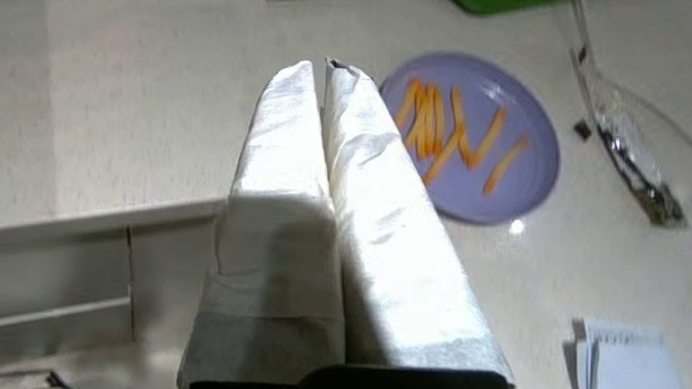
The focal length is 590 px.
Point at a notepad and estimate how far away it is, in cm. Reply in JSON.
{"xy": [631, 372], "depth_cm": 51.7}
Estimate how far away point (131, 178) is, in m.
0.56
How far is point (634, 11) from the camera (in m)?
0.75
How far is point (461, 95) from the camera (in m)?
0.66
